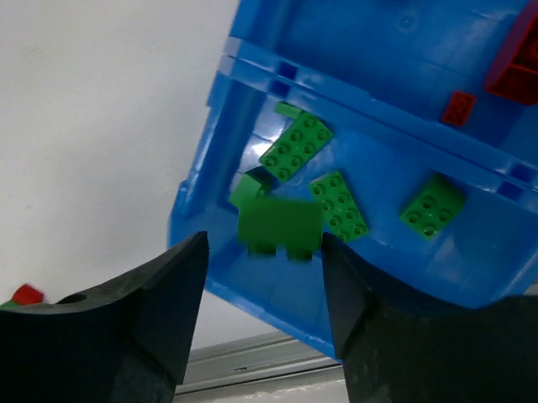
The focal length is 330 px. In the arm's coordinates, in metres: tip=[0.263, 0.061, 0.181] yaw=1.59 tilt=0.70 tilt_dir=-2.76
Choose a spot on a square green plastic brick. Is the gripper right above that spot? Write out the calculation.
Square green plastic brick: at (329, 189)
Where the gripper would land: (263, 241)
Gap right in the picture ~ 0.007 m
Gap up in the picture ~ -0.005 m, ignoring height (the point only appears above the landing spot because of the viewpoint)
Picture right, in the arm's axes = (cos(yaw), sin(yaw)) = (cos(1.59), sin(1.59)) = (-0.019, 1.000)
Picture up, in the arm's axes = (-sin(yaw), cos(yaw)) = (-1.000, -0.019)
Move = gap right * picture right + gap up * picture up = 0.007 * (-0.019, 1.000) + (-0.005) * (-1.000, -0.019) = (0.005, 0.007) m
New position = tip + move = (0.263, 0.061) + (0.005, 0.007) = (0.268, 0.068) m
Length of the move = sqrt(0.005**2 + 0.007**2) = 0.009 m
Lined up (within 0.02 m)? 0.009 < 0.02, so yes
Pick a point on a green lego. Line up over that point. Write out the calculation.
Green lego: at (440, 201)
Where the gripper would land: (263, 241)
Gap right in the picture ~ 0.097 m
Gap up in the picture ~ -0.009 m, ignoring height (the point only appears above the landing spot because of the viewpoint)
Picture right, in the arm's axes = (cos(yaw), sin(yaw)) = (cos(1.59), sin(1.59)) = (-0.019, 1.000)
Picture up, in the arm's axes = (-sin(yaw), cos(yaw)) = (-1.000, -0.019)
Move = gap right * picture right + gap up * picture up = 0.097 * (-0.019, 1.000) + (-0.009) * (-1.000, -0.019) = (0.007, 0.097) m
New position = tip + move = (0.263, 0.061) + (0.007, 0.097) = (0.270, 0.158) m
Length of the move = sqrt(0.007**2 + 0.097**2) = 0.097 m
Lined up to begin with (within 0.02 m)? 0.097 >= 0.02, so no
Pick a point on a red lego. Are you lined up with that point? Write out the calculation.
Red lego: at (462, 102)
Where the gripper would land: (263, 241)
Gap right in the picture ~ 0.107 m
Gap up in the picture ~ 0.068 m
Picture right, in the arm's axes = (cos(yaw), sin(yaw)) = (cos(1.59), sin(1.59)) = (-0.019, 1.000)
Picture up, in the arm's axes = (-sin(yaw), cos(yaw)) = (-1.000, -0.019)
Move = gap right * picture right + gap up * picture up = 0.107 * (-0.019, 1.000) + 0.068 * (-1.000, -0.019) = (-0.070, 0.106) m
New position = tip + move = (0.263, 0.061) + (-0.070, 0.106) = (0.193, 0.167) m
Length of the move = sqrt((-0.070)**2 + 0.106**2) = 0.127 m
Lined up (within 0.02 m)? 0.127 >= 0.02, so no
